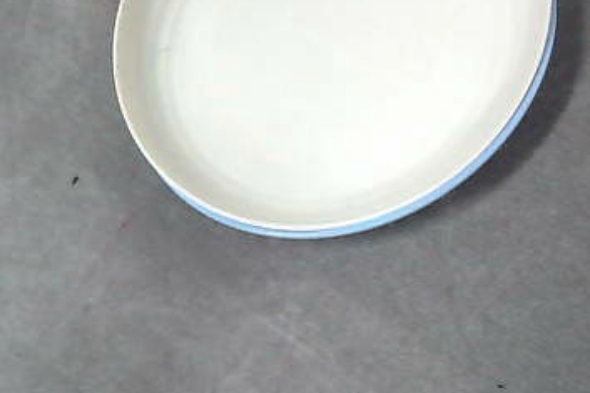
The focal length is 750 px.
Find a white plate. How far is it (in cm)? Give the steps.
Location: (321, 67)
Edge pixels: (116, 73), (542, 73)
Size in pixels = 542 - 116 = 426 px
Real size ≈ 20.0 cm
Depth = focal length × real size / size in pixels = 750 × 20.0 / 426 = 35.2 cm
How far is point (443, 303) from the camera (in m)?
0.33
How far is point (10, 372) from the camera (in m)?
0.39
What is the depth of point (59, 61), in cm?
43.7
